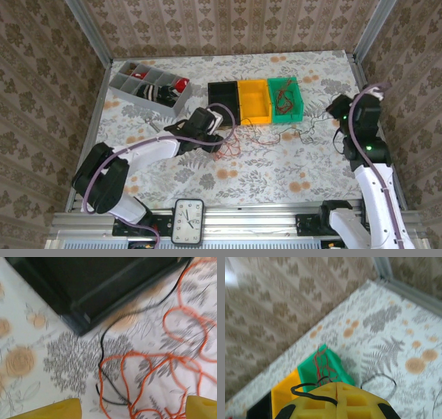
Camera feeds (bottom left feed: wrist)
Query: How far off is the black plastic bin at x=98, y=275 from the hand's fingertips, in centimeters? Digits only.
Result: 13.1
